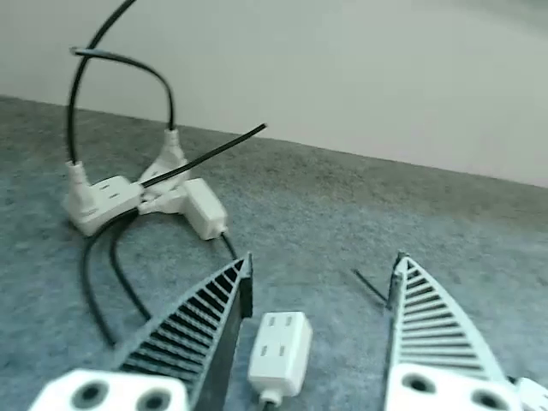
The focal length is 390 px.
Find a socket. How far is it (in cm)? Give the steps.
Position in the image: (279, 351)
Edges: (251, 351), (307, 361)
Size in the image = √((307 − 251)² + (361 − 351)²) = 57 px
True size ≈ 3.6 cm
Depth = focal length × true size ÷ size in the image = 390 × 3.6 ÷ 57 = 24.6 cm
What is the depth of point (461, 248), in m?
0.43
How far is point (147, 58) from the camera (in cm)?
40.1
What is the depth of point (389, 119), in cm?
50.0
